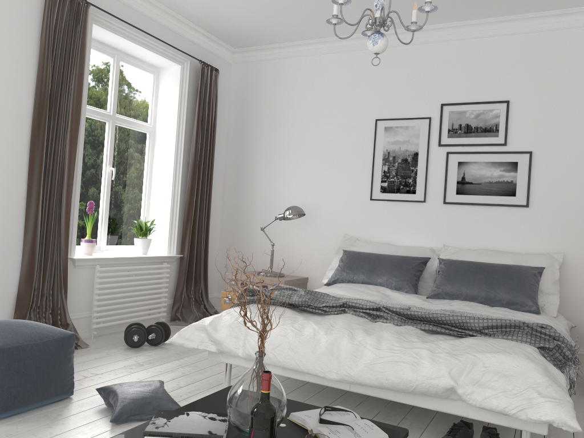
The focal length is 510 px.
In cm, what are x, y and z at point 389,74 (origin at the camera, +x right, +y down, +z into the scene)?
(97, -143, 500)

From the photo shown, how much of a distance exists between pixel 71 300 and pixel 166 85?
7.87ft

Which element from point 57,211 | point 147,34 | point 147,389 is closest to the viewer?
point 147,389

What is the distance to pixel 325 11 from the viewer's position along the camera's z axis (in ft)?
15.1

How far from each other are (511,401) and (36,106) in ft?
11.7

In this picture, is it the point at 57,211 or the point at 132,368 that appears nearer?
the point at 132,368

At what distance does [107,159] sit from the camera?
4.77m

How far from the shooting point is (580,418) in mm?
3094

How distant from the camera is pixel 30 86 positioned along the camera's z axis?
369 centimetres

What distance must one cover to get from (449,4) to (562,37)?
1005mm

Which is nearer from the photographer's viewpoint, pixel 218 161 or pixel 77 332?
pixel 77 332

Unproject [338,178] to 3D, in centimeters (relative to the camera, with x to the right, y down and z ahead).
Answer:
(48, -41, 521)

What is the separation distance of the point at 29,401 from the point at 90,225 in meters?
2.08

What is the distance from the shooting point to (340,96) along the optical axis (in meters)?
5.24

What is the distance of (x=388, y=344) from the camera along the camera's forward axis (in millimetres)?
2585

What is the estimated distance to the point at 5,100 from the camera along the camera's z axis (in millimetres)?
3530

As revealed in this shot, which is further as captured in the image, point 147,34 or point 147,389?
point 147,34

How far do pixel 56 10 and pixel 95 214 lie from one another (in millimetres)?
1673

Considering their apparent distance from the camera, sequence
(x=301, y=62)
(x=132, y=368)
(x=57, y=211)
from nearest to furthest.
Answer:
(x=132, y=368)
(x=57, y=211)
(x=301, y=62)

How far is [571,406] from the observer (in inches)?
82.9

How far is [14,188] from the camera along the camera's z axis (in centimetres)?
362

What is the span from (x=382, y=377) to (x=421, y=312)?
589 mm

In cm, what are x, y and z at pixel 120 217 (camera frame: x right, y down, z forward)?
(-169, -2, 498)
